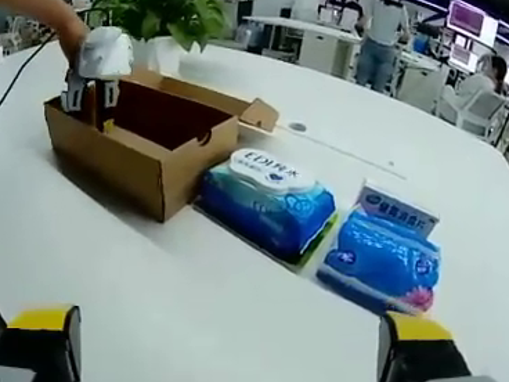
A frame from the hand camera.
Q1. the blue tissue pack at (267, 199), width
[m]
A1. 0.10

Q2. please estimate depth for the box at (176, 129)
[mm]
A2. 469

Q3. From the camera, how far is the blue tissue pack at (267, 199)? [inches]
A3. 12

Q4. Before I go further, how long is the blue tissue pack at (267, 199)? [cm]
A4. 15

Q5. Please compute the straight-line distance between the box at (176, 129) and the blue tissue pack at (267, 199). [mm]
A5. 228

